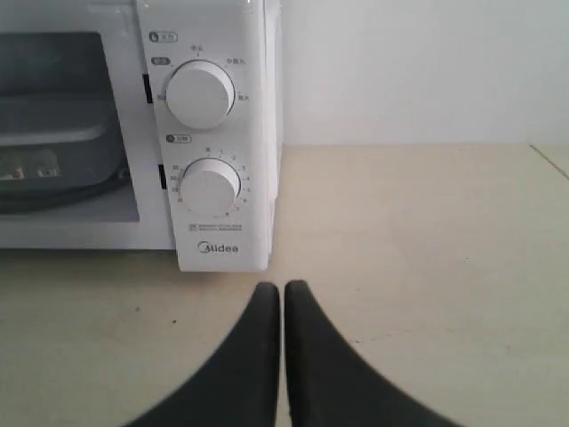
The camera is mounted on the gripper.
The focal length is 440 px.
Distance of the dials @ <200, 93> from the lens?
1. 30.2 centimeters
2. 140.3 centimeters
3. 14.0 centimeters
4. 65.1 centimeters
1. 30.2 centimeters
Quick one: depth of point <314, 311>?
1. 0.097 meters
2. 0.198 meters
1. 0.097 meters
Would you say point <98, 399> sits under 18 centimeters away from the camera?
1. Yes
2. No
2. No
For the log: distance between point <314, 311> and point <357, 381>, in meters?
0.027 meters
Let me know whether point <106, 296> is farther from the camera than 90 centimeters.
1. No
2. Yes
1. No
